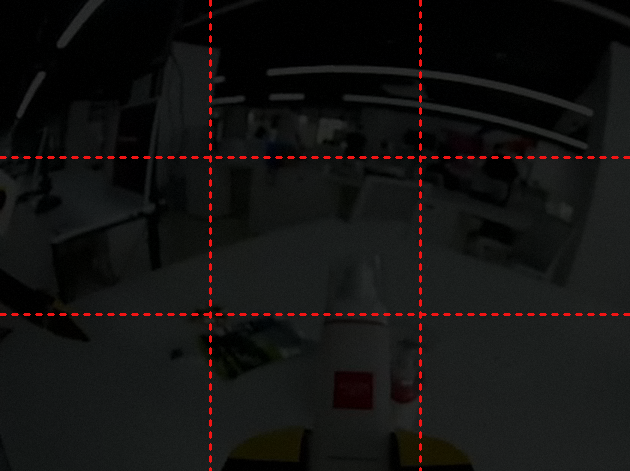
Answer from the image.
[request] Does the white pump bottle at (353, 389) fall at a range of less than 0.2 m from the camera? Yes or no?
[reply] Yes
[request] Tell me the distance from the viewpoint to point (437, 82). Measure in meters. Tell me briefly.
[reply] Estimated at 3.95 m.
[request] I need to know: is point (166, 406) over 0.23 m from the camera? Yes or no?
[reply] Yes
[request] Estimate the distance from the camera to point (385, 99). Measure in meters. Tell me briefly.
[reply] Approximately 4.31 m.
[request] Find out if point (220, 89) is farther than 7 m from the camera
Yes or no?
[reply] No
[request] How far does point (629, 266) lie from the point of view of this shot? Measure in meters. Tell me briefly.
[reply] Approximately 1.68 m.
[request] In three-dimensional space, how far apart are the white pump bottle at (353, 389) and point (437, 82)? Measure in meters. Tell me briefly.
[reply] Around 4.76 m, point to point.
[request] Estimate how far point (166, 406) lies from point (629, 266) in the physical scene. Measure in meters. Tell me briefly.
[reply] Around 3.04 m.
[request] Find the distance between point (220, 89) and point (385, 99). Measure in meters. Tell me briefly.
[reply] Looks like 2.63 m.
